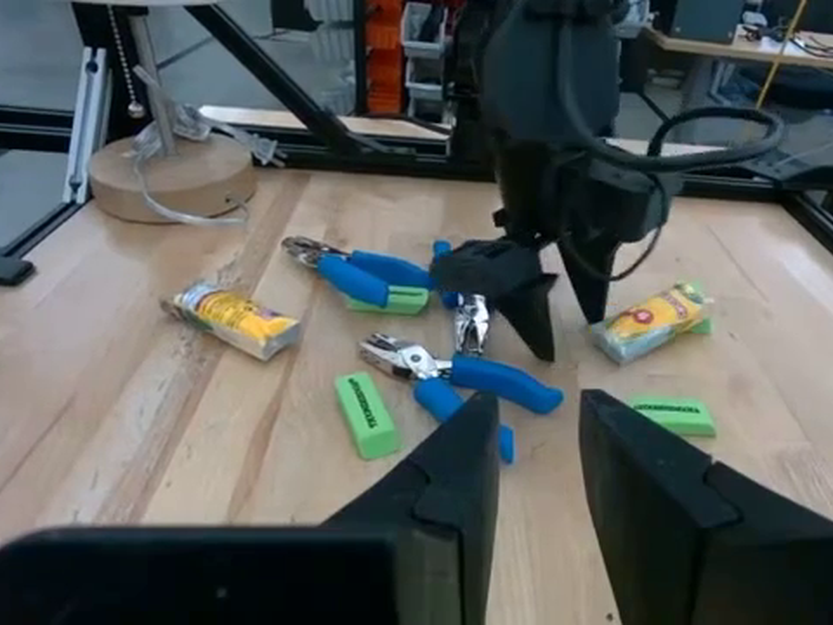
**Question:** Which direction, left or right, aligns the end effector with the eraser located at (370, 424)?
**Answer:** left

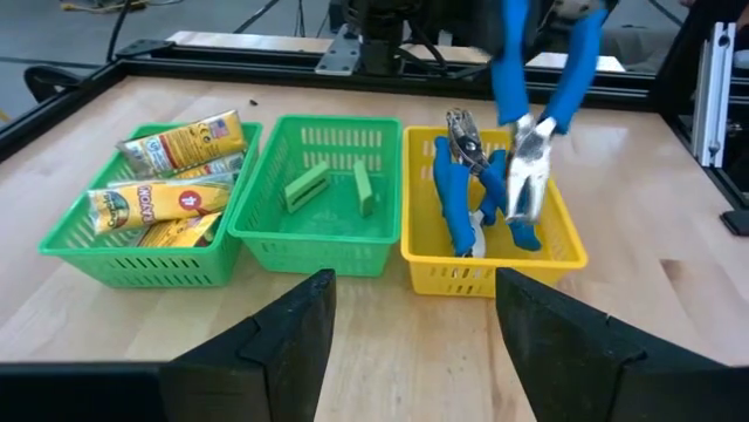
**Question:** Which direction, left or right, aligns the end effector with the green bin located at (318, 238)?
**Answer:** left

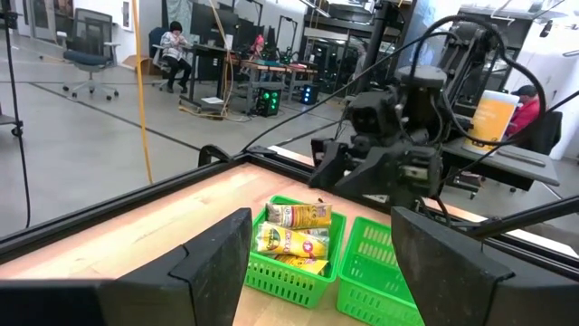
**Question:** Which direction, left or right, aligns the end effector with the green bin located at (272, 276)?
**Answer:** left

